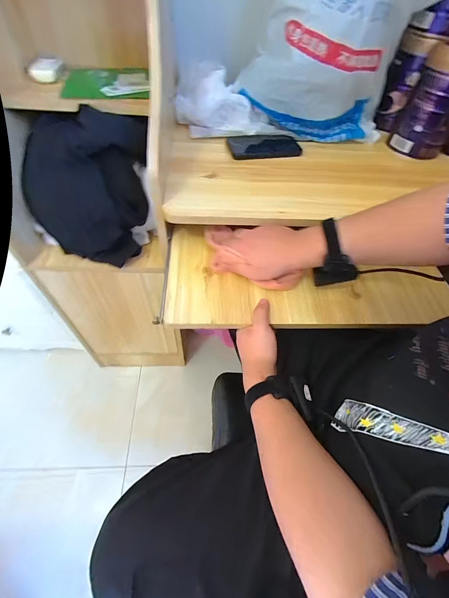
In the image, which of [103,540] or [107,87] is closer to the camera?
[103,540]

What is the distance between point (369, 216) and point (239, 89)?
48.8cm

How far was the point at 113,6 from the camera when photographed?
0.606 m

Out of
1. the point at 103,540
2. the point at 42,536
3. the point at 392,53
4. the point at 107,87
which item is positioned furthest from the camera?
the point at 42,536

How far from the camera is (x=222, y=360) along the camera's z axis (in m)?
1.115

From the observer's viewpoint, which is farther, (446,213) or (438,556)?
(446,213)

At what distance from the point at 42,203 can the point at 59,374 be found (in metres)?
0.743

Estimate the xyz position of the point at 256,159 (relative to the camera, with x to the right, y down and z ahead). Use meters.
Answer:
(0.070, -0.309, 0.600)

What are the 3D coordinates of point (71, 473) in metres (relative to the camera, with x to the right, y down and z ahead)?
(-0.475, 0.542, 0.842)

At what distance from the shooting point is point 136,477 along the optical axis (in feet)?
2.789

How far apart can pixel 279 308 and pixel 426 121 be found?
55.7 cm

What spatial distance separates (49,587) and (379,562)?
89.8cm

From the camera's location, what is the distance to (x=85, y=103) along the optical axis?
52.1 cm

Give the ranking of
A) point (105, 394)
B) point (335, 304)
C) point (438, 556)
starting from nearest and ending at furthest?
point (438, 556) < point (335, 304) < point (105, 394)

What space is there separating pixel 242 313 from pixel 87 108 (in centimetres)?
48.3

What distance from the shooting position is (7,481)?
0.811 m

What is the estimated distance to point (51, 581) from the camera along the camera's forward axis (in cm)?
69.2

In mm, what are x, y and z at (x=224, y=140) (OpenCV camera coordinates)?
(0, -372, 636)

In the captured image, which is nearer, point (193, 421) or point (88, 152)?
point (88, 152)

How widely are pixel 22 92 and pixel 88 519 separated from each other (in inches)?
42.68

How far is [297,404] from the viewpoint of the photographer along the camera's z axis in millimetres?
397

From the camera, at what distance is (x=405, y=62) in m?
0.635

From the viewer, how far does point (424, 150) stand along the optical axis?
63.7cm
